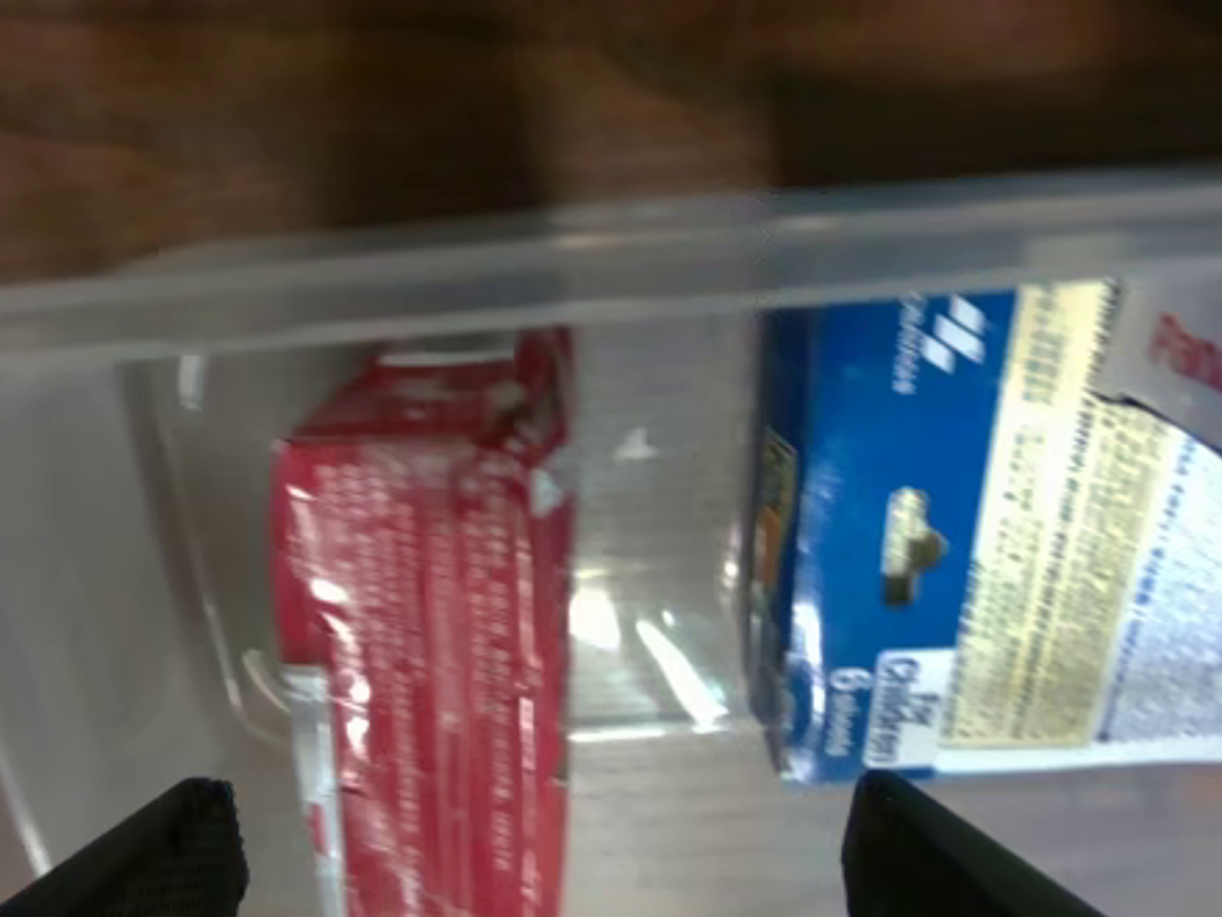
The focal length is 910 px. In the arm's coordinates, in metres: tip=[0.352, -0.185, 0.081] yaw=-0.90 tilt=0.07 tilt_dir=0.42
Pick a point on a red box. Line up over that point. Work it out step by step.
Red box: pixel (381, 573)
Where the gripper would land: (508, 497)
Error right in the image ≈ -0.017 m
Error up in the image ≈ 0.014 m (as if seen from straight overhead; perspective puts the point's pixel below the landing spot)
Image right, in the arm's axes = (cos(yaw), sin(yaw)) = (cos(-0.90), sin(-0.90)) = (0.622, -0.783)
Image up, in the arm's axes = (-sin(yaw), cos(yaw)) = (0.783, 0.622)
Move = error right × image right + error up × image up = -0.017 × (0.622, -0.783) + 0.014 × (0.783, 0.622) = (0.000, 0.022) m
New position = tip + move = (0.352, -0.185) + (0.000, 0.022) = (0.352, -0.163) m
Distance to move = √(0.000² + 0.022²) = 0.022 m
Already lined up (within 0.02 m)? 0.022 ≥ 0.02, so no
